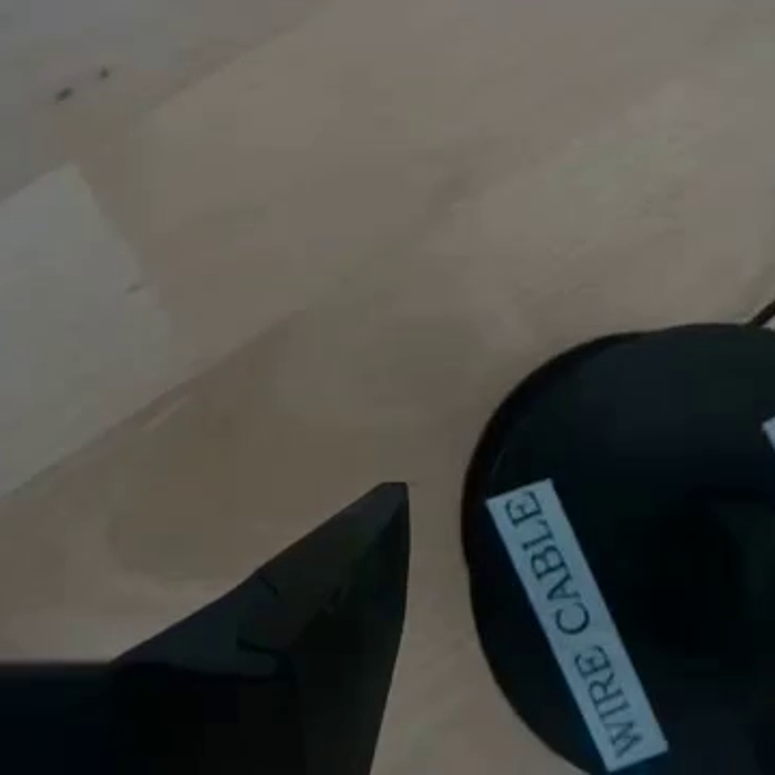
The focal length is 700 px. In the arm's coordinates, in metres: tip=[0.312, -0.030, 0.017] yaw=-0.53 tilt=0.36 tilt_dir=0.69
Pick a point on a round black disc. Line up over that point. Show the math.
Round black disc: pixel (702, 541)
Where the gripper would land: (546, 515)
Gap right in the picture ≈ 0.018 m
Gap up in the picture ≈ -0.001 m
Picture right, in the arm's axes = (cos(yaw), sin(yaw)) = (cos(-0.53), sin(-0.53)) = (0.863, -0.506)
Picture up, in the arm's axes = (-sin(yaw), cos(yaw)) = (0.506, 0.863)
Move = gap right × picture right + gap up × picture up = 0.018 × (0.863, -0.506) + (-0.001) × (0.506, 0.863) = (0.015, -0.010) m
New position = tip + move = (0.312, -0.030) + (0.015, -0.010) = (0.327, -0.040) m
Distance to move = √(0.015² + (-0.010)²) = 0.018 m
Lined up before moving (within 0.02 m)? 0.018 < 0.02, so yes
